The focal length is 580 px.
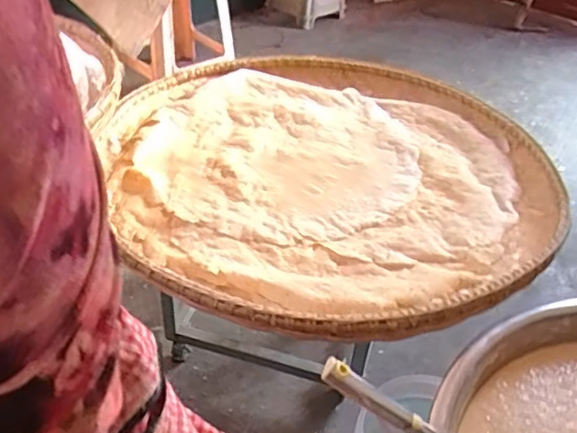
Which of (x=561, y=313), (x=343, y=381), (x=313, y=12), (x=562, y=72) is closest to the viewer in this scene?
(x=343, y=381)

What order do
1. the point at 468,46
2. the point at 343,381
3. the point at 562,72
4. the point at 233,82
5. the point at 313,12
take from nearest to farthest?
the point at 343,381, the point at 233,82, the point at 562,72, the point at 468,46, the point at 313,12

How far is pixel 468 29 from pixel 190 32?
1185 mm

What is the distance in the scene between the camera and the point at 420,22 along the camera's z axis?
264.1 cm

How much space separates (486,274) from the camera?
0.830m

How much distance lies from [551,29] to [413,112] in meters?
1.542

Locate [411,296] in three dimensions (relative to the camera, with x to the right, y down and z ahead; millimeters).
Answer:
(167, 108, 777)

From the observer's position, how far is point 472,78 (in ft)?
7.526

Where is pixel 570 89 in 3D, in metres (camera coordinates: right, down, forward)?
(1.018, -0.456, 2.108)

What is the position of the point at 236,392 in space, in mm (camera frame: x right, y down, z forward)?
(-104, 348, 1128)

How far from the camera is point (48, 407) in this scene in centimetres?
27.2

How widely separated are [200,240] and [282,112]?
0.430m

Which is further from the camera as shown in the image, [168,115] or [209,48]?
[209,48]

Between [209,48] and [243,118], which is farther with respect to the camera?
[209,48]

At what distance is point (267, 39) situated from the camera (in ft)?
9.421

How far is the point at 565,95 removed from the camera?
2078mm

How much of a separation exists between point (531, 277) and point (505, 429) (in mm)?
210

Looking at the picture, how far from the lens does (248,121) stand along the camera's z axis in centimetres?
117.5

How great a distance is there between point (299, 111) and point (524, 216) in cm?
49.0

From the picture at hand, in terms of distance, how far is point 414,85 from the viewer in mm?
1275

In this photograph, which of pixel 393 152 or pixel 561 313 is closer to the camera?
pixel 561 313

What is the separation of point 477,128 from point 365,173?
27.4 cm

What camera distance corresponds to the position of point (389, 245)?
878 millimetres
